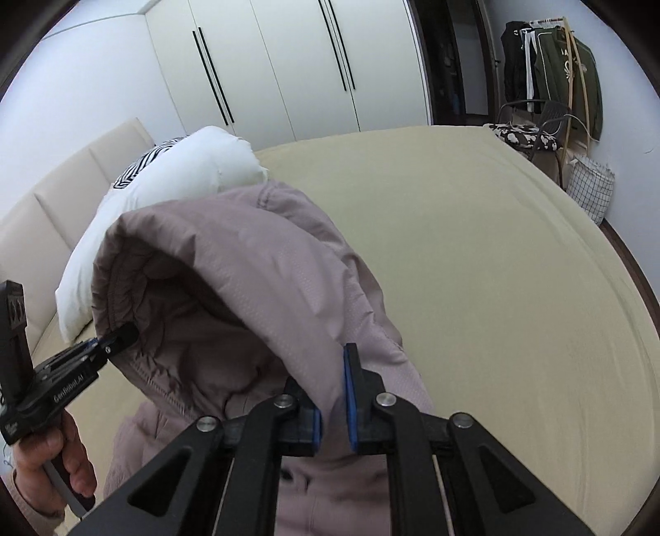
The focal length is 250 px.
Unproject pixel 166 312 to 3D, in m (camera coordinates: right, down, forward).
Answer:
(-0.127, 0.022, 0.165)

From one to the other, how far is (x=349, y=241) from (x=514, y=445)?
14.59 inches

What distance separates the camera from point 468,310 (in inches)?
10.55

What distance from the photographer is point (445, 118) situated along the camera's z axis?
296.8 centimetres

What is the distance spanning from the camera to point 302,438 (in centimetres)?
7.0

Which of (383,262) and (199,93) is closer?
(383,262)

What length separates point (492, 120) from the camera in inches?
75.75

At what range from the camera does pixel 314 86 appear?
4.234 feet

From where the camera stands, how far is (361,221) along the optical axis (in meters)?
0.447

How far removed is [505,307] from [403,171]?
1.436ft

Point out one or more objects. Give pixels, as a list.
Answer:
- rack (569,67)
- chair (532,128)

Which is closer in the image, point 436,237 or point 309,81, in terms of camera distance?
point 436,237

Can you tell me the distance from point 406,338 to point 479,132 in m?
0.934

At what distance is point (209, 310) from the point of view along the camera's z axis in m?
0.188

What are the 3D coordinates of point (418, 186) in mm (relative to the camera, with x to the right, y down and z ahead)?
(190, -212, 494)

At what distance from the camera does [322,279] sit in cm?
13.5

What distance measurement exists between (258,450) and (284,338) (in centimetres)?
4.7

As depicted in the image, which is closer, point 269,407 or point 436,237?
point 269,407
